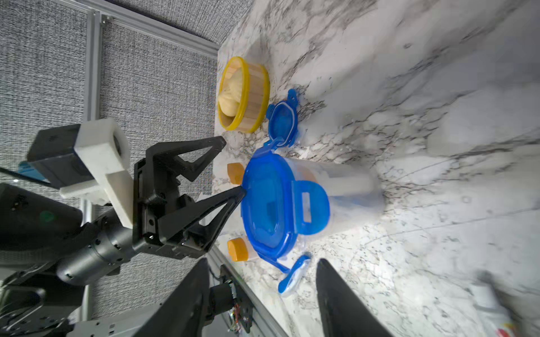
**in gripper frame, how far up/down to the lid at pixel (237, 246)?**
14.1 cm down

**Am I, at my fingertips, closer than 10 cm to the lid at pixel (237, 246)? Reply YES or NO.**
NO

